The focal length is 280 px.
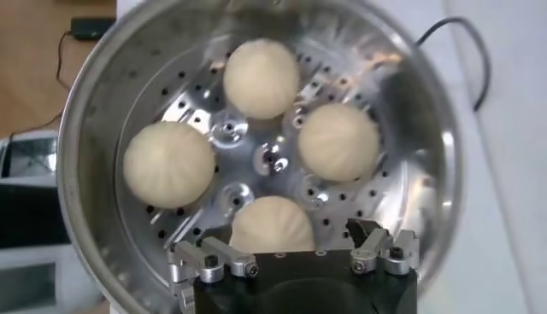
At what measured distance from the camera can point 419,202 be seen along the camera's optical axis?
244mm

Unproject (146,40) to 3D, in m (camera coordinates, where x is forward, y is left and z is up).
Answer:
(0.239, 0.111, 0.105)

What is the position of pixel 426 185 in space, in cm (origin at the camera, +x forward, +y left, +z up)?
(23.9, -12.9, -2.0)

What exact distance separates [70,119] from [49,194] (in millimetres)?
780

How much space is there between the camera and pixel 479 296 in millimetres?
428

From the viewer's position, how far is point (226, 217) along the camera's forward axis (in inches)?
10.16

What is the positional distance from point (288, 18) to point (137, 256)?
0.848 ft

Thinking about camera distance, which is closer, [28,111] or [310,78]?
[310,78]

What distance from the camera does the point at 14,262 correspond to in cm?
78.5

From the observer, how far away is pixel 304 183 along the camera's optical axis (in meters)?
0.27

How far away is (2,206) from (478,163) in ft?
3.36

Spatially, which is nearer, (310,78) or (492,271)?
(310,78)

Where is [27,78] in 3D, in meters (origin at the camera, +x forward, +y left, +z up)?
(1.187, 1.058, 0.356)

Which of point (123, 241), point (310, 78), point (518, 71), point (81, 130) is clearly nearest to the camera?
point (81, 130)

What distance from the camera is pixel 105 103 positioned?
9.02 inches

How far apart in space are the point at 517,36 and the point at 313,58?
1.093ft

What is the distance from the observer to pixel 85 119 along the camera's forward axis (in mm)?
206

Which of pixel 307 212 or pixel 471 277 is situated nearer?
pixel 307 212

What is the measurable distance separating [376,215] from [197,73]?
0.23m

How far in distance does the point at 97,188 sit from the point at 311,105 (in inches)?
8.15

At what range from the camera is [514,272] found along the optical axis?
44.3 cm

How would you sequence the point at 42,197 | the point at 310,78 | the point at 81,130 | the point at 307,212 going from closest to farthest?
the point at 81,130, the point at 307,212, the point at 310,78, the point at 42,197

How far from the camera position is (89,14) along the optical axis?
128.7 cm
